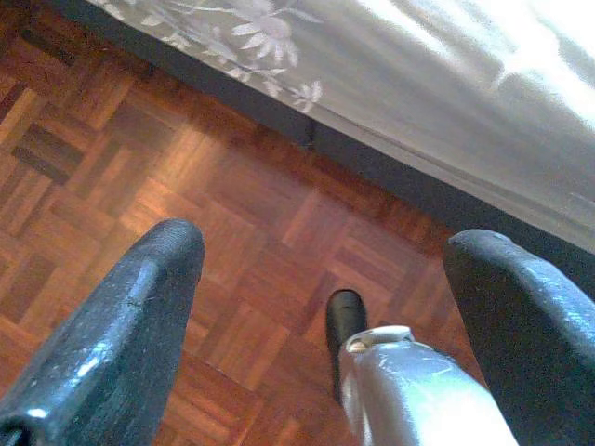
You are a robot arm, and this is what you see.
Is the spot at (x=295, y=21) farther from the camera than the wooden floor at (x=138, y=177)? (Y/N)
N
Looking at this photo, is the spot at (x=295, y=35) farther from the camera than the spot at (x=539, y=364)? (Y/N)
Y
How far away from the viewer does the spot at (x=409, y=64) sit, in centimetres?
32.4 centimetres
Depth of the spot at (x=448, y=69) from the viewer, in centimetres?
30.7 centimetres
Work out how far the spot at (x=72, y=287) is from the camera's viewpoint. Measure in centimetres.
68.7 centimetres
